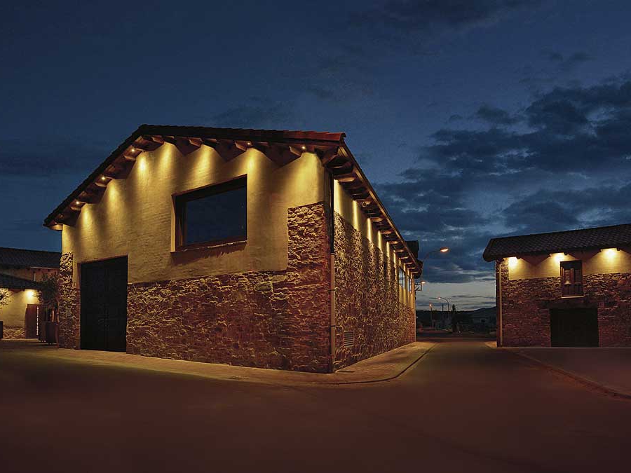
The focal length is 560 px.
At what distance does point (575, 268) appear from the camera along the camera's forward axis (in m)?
30.1

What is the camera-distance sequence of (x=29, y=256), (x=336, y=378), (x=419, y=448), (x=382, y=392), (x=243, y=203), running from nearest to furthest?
(x=419, y=448), (x=382, y=392), (x=336, y=378), (x=243, y=203), (x=29, y=256)

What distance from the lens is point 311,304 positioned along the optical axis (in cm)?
1292

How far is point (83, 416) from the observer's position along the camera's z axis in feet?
21.8

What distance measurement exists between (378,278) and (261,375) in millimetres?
8837

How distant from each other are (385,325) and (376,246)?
10.9 feet

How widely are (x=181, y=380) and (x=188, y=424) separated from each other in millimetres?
4732

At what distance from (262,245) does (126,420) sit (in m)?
7.82

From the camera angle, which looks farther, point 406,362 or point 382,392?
point 406,362

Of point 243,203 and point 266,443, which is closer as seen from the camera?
point 266,443

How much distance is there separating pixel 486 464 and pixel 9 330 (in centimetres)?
3301

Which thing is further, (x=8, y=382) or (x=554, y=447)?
(x=8, y=382)

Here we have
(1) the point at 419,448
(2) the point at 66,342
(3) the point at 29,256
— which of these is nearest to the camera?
(1) the point at 419,448

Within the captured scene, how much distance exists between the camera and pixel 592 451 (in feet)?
17.9

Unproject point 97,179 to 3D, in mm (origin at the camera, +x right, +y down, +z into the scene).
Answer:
(-7479, -1975, 18738)

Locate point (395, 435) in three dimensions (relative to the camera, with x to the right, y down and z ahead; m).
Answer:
(0.86, 2.13, 6.00)

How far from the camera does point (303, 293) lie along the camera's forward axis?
1307cm

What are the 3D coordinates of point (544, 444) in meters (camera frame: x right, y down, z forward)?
(2.29, 2.09, 5.69)

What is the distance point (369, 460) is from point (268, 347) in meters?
8.77

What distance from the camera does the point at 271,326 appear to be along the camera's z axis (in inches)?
531

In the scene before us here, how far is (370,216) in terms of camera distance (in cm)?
1914

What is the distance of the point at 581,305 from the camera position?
29162 mm

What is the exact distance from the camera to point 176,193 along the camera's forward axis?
53.4 ft
